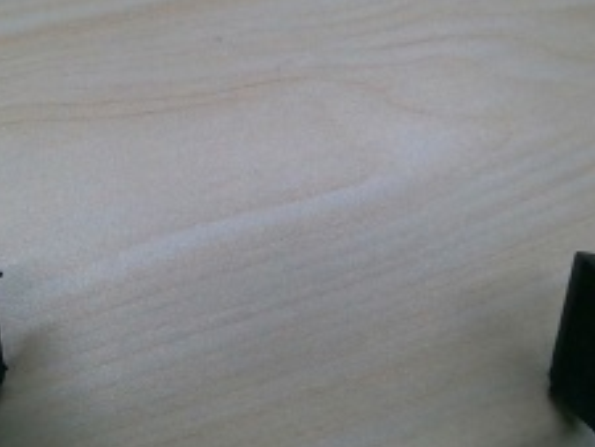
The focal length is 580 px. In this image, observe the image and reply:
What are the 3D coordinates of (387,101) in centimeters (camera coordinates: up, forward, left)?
(2.6, 12.9, -1.9)

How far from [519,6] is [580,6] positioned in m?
0.01

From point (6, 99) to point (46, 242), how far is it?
0.122 feet

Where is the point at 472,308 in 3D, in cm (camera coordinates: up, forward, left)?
(-1.5, 10.8, -3.1)

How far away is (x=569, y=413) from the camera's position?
101mm

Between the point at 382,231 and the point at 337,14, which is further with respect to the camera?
the point at 337,14

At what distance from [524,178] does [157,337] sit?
3.14 inches

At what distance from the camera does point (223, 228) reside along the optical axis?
110 mm

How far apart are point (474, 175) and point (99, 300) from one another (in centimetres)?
7.8

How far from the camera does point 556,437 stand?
0.323 feet

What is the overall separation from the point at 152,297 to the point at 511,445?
65 mm

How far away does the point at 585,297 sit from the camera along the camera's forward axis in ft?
0.28

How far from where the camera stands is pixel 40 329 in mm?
96

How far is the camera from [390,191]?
11.8 cm

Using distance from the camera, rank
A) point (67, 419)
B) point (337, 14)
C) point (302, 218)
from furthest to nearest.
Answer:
point (337, 14)
point (302, 218)
point (67, 419)

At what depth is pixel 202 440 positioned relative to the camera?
9.1 cm

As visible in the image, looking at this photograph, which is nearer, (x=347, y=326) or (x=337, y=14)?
(x=347, y=326)

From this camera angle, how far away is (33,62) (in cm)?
12.4

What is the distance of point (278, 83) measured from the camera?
128 millimetres

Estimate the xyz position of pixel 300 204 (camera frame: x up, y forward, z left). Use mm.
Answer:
(4, 114, 0)

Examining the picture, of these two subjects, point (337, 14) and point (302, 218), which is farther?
point (337, 14)

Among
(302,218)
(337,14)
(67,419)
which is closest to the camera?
(67,419)

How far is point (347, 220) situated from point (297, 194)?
0.01 meters
